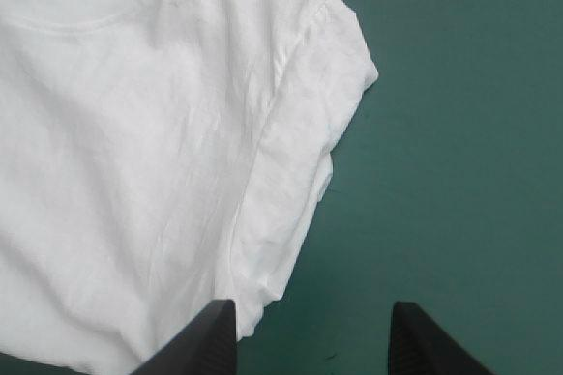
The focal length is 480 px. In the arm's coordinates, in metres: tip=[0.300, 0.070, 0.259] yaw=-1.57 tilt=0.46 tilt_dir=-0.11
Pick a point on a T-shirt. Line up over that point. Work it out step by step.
T-shirt: at (170, 128)
Spot straight below the gripper: (293, 288)
Gap right in the picture ≈ -0.079 m
Gap up in the picture ≈ 0.098 m
Picture right, in the arm's axes = (cos(yaw), sin(yaw)) = (cos(-1.57), sin(-1.57)) = (0.001, -1.000)
Picture up, in the arm's axes = (-sin(yaw), cos(yaw)) = (1.000, 0.001)
Move = gap right × picture right + gap up × picture up = -0.079 × (0.001, -1.000) + 0.098 × (1.000, 0.001) = (0.098, 0.079) m
Target = tip + move = (0.300, 0.070) + (0.098, 0.079) = (0.398, 0.149) m
Length of the move = √(0.098² + 0.079²) = 0.126 m
Lined up to begin with (within 0.02 m)? 0.126 ≥ 0.02, so no
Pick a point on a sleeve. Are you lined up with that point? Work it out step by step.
Sleeve: at (327, 72)
Spot straight below the gripper: (293, 288)
Gap right in the picture ≈ 0.016 m
Gap up in the picture ≈ 0.130 m
Picture right, in the arm's axes = (cos(yaw), sin(yaw)) = (cos(-1.57), sin(-1.57)) = (0.001, -1.000)
Picture up, in the arm's axes = (-sin(yaw), cos(yaw)) = (1.000, 0.001)
Move = gap right × picture right + gap up × picture up = 0.016 × (0.001, -1.000) + 0.130 × (1.000, 0.001) = (0.130, -0.016) m
Target = tip + move = (0.300, 0.070) + (0.130, -0.016) = (0.430, 0.054) m
Length of the move = √(0.130² + (-0.016)²) = 0.131 m
Lined up (within 0.02 m)? 0.131 ≥ 0.02, so no
